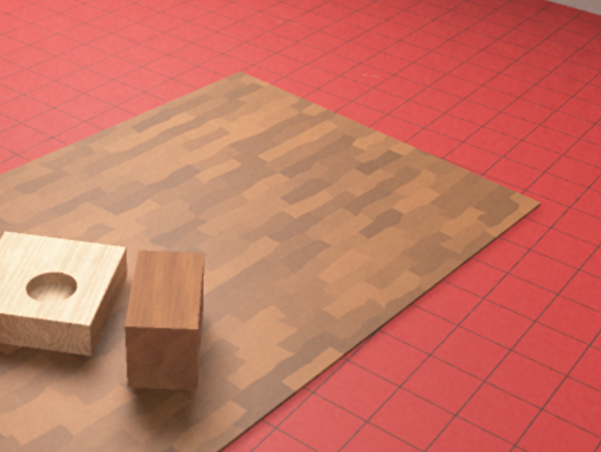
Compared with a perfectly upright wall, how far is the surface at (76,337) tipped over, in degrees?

About 0 deg

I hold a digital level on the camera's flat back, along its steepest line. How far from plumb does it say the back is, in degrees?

About 34 deg

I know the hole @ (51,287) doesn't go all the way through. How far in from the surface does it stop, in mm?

About 7 millimetres

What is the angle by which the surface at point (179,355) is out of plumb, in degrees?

About 0 deg

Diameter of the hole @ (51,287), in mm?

About 25 millimetres

